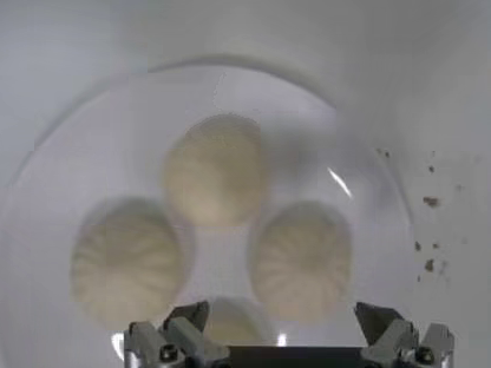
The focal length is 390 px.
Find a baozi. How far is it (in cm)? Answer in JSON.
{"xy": [215, 171], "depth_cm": 30.3}
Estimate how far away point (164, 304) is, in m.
0.295
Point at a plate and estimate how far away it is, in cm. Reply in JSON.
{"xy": [61, 166], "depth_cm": 27.6}
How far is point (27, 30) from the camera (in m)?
0.298
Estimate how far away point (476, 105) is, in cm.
34.4
